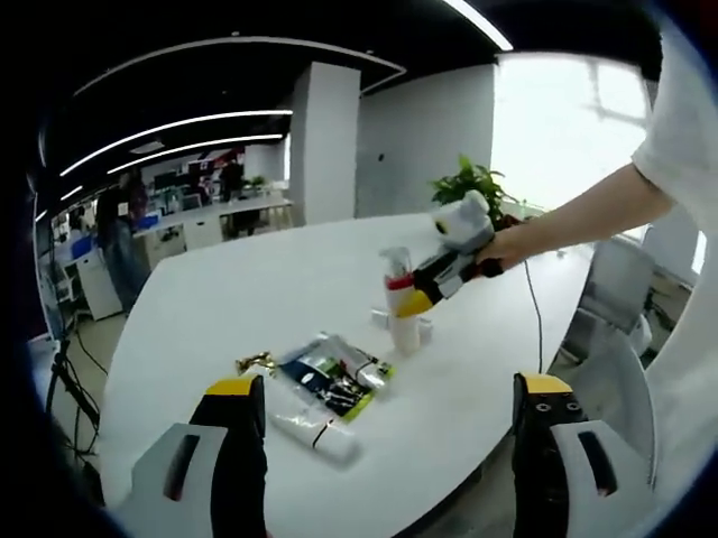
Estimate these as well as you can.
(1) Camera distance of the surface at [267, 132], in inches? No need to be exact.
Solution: 177 in
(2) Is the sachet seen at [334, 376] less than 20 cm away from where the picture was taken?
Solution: no
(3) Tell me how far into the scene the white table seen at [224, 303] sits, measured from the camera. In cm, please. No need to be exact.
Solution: 48 cm
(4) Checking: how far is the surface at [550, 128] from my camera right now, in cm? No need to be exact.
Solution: 147 cm
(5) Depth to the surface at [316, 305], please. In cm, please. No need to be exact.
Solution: 50 cm
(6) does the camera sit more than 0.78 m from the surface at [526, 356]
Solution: no
